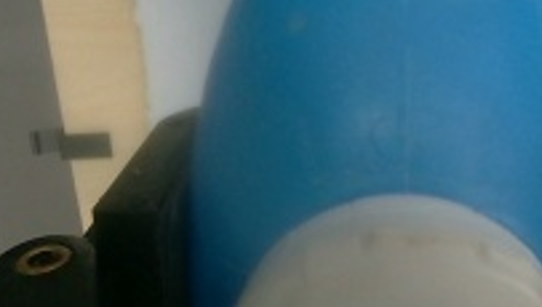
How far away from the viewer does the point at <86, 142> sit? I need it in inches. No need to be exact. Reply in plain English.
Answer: From where the picture was taken, the point at <86, 142> is about 19 in away.
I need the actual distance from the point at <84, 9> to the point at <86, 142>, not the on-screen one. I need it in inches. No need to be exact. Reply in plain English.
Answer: The distance separating the point at <84, 9> and the point at <86, 142> is roughly 4 in.
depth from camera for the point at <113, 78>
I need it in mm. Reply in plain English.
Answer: The range from the camera to the point at <113, 78> is 467 mm.
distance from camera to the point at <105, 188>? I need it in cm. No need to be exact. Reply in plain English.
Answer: In camera coordinates, the point at <105, 188> has a depth of 50 cm.
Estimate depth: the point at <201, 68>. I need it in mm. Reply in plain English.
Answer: The distance from the camera to the point at <201, 68> is 441 mm.
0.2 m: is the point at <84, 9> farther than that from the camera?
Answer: yes
